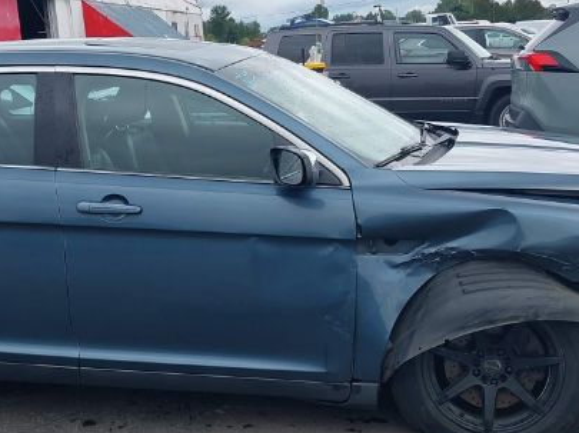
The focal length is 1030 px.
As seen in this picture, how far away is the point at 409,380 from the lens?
4241mm

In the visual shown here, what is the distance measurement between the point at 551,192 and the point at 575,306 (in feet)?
1.59

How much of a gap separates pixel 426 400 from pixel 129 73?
184 centimetres

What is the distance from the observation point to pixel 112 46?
15.3 ft

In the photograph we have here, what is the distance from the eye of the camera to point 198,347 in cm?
424

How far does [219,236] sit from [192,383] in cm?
65

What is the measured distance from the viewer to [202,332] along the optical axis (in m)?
4.21

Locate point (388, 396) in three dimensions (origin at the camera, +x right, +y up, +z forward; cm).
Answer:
(44, -81, 467)

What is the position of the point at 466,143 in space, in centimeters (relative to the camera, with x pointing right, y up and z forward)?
(83, 34, 499)

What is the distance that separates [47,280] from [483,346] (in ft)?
5.92

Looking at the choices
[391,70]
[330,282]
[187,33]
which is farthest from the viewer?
[187,33]

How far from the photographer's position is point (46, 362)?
4.35 metres

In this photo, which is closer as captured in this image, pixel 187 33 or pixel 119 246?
pixel 119 246

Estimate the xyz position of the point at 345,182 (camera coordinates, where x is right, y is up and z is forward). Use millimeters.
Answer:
(220, 136, 4159)

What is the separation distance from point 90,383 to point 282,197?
3.83 feet

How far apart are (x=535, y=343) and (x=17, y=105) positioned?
2379 mm

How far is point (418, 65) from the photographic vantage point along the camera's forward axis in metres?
14.2

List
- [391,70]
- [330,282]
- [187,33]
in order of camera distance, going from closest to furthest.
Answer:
[330,282], [391,70], [187,33]

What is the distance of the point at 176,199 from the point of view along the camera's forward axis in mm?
4167

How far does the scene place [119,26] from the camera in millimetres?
32827

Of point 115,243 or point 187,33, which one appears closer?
point 115,243

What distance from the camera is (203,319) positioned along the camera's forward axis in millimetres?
4199

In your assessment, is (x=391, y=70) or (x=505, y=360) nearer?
(x=505, y=360)
